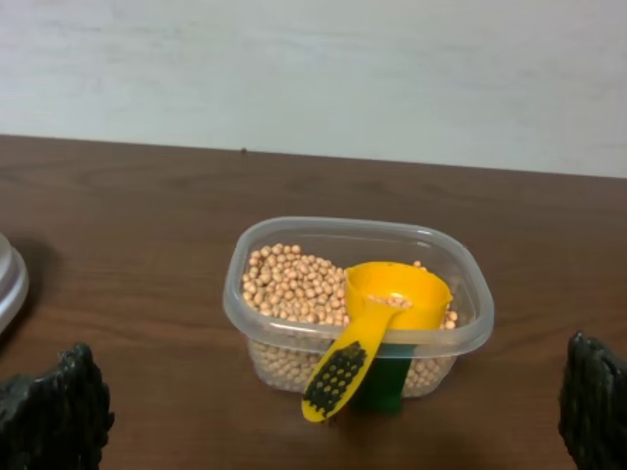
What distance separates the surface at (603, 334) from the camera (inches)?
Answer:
14.1
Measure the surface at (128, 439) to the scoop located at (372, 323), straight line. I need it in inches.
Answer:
5.9
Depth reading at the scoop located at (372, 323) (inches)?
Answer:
9.6
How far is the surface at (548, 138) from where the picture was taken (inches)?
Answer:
24.0
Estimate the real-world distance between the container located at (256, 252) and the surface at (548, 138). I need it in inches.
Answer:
19.2
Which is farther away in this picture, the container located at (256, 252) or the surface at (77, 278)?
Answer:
surface at (77, 278)
